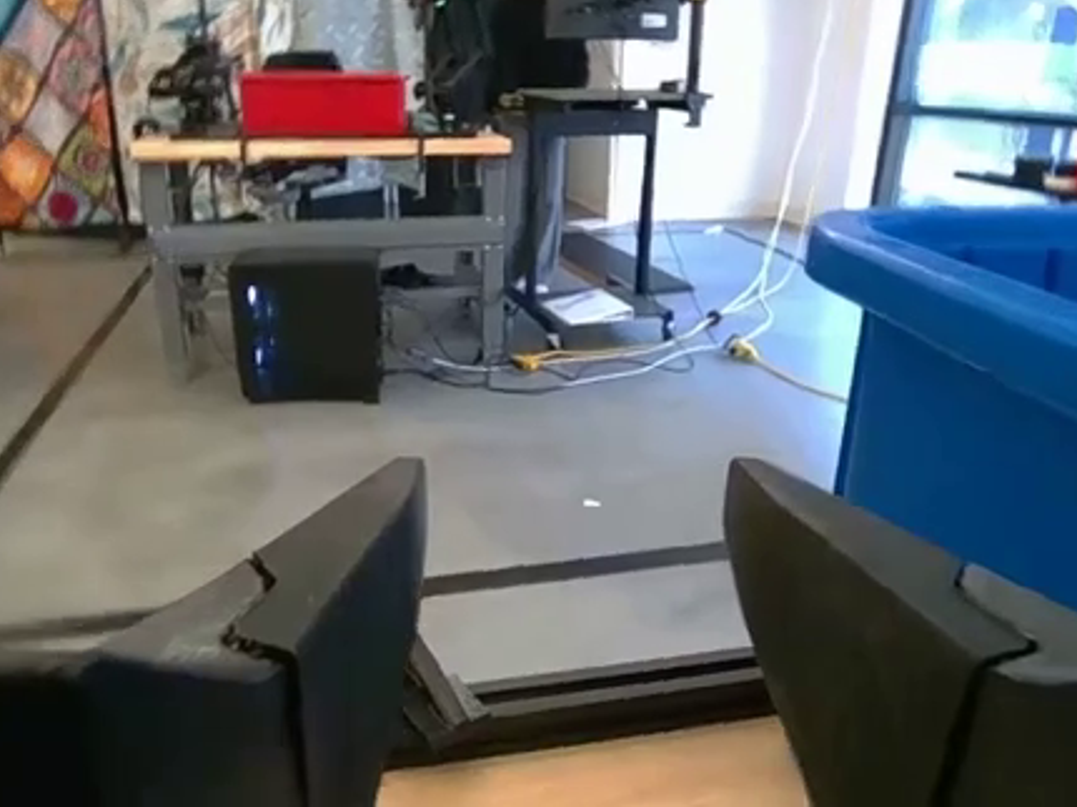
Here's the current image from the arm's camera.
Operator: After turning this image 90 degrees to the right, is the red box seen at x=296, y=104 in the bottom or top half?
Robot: Top
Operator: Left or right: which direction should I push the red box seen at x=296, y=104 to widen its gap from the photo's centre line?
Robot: Left
